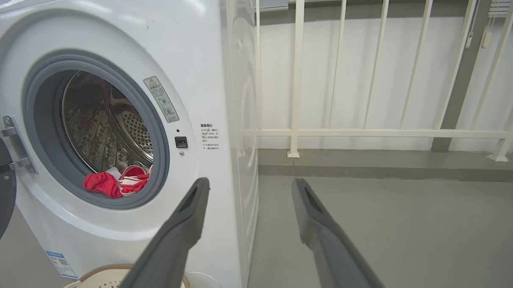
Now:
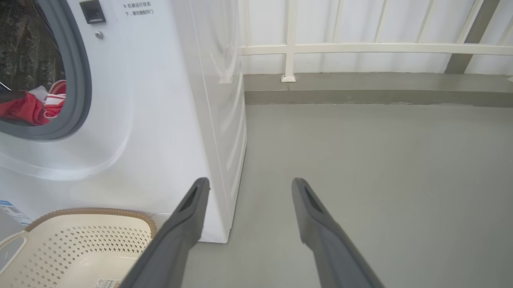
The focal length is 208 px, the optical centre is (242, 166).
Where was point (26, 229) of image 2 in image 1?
[81, 279]
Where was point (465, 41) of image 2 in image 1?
[441, 127]
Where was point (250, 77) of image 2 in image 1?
[261, 151]
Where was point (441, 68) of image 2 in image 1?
[427, 147]
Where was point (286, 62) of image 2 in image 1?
[291, 142]
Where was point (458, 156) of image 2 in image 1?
[447, 228]
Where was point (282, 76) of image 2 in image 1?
[288, 152]
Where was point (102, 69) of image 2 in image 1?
[177, 170]
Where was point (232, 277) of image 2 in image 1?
out of view
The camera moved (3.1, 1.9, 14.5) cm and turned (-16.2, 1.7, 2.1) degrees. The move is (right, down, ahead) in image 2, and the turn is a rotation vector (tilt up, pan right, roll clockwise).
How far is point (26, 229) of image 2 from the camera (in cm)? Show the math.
Same point in image 1: (81, 279)
Lens distortion: too large to triangulate
Depth by eye: about 41.0 cm
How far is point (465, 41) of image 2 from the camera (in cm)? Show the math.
Same point in image 1: (441, 127)
Lens distortion: too large to triangulate
Depth by eye: about 93.7 cm
